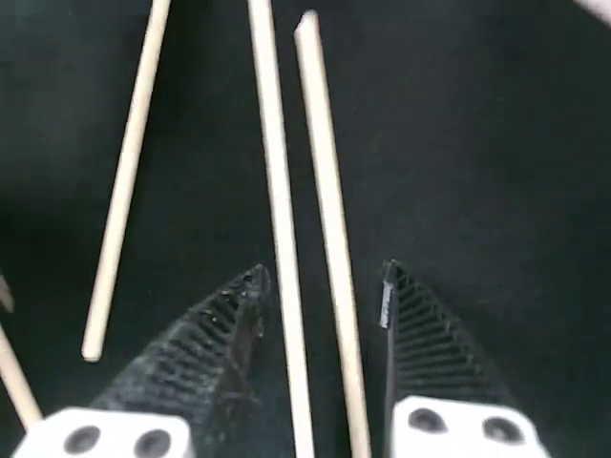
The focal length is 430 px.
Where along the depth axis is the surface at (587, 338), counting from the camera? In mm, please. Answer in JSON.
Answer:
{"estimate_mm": 154}
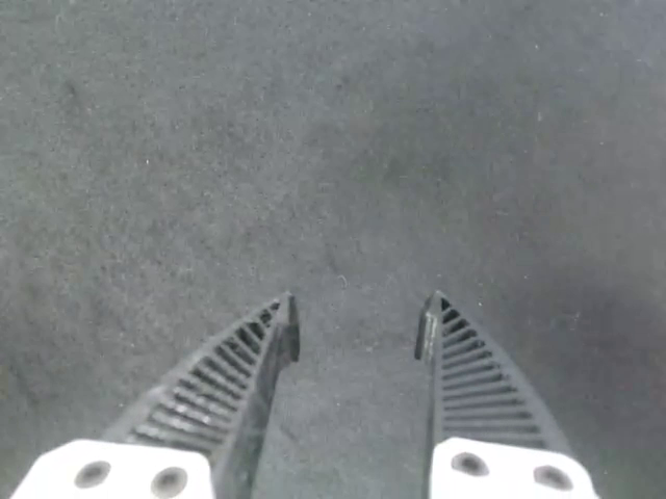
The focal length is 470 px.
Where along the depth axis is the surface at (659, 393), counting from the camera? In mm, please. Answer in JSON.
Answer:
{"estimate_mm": 177}
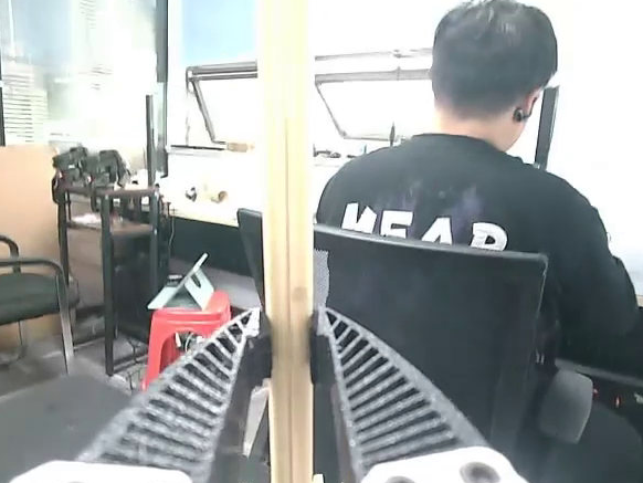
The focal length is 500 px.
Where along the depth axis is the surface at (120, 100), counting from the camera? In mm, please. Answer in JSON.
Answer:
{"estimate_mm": 2679}
